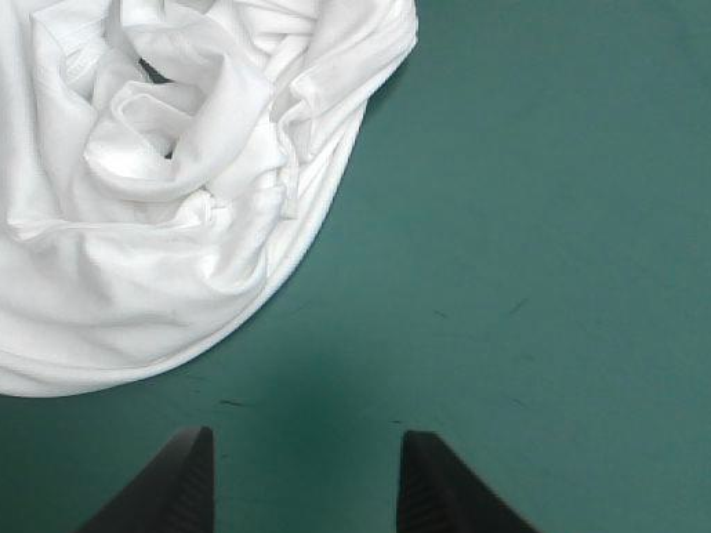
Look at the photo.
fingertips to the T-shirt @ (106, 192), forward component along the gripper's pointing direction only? approx. 0.192 meters
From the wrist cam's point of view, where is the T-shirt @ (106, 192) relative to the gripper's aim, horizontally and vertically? 0.085 meters left; 0.011 meters up
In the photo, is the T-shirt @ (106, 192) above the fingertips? yes
